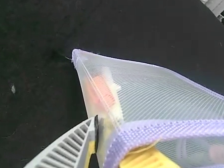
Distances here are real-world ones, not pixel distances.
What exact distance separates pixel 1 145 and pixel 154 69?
21.1 centimetres

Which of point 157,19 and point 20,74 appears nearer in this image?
point 20,74

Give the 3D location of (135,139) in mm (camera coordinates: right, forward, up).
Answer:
(11, 104, -26)

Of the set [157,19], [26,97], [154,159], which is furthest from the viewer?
[157,19]

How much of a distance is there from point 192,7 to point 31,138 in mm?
341

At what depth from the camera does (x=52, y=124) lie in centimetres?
26.9

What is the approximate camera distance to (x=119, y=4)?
344mm

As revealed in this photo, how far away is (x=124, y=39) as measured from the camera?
1.095ft

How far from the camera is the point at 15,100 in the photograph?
0.854 feet

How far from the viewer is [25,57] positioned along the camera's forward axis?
0.275 meters

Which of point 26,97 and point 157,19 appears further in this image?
point 157,19

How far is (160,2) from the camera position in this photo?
377mm

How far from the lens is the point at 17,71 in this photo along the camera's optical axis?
0.268 m

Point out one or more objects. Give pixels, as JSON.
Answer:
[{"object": "clear mesh wall", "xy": [167, 97]}]

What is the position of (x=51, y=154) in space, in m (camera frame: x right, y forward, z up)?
(-0.027, 0.102, -0.031)

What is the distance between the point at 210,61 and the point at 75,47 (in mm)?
239

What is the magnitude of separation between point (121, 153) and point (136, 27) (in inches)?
10.75

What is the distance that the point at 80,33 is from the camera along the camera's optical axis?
0.309 meters
